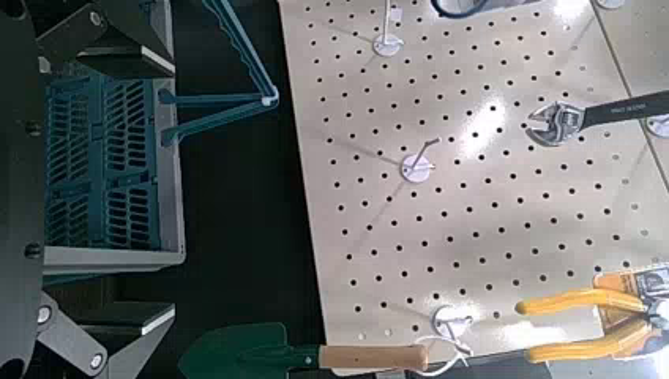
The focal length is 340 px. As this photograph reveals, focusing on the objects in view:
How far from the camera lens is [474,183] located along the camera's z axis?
39.6 centimetres

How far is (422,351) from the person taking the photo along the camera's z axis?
27.4 cm

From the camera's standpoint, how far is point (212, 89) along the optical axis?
18.99 inches

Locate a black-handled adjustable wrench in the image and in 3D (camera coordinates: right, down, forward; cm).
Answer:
[616,114], at (25.8, -7.1, 31.2)

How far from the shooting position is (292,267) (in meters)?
0.41

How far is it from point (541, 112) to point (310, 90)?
0.27m

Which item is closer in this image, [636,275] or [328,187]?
[636,275]

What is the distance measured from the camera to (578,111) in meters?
0.32

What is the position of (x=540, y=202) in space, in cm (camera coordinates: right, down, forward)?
(23.1, 1.3, 38.3)

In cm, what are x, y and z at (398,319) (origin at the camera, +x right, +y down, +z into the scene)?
(6.8, 14.0, 37.2)

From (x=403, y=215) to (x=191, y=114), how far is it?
31.6 cm

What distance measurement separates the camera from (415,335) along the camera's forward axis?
1.202 feet

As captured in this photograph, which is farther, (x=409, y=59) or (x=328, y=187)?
(x=409, y=59)

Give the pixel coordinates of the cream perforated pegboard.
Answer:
[379,206]

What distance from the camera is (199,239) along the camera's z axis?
43.2 cm

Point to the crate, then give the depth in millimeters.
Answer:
(111, 258), 233 millimeters

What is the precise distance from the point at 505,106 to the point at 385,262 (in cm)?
23.9

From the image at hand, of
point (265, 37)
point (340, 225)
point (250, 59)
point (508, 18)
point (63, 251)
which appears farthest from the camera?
point (265, 37)

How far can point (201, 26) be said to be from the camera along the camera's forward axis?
0.51m

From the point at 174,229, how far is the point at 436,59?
368 millimetres
